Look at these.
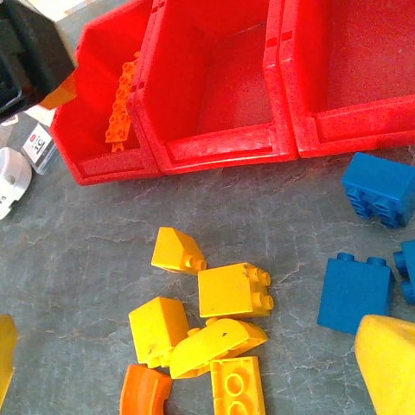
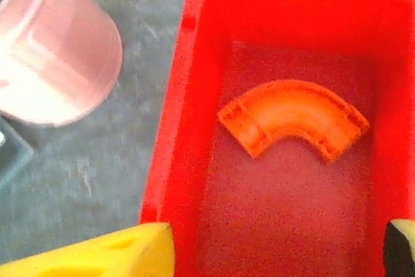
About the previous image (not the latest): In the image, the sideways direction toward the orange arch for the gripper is left.
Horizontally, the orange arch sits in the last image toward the right.
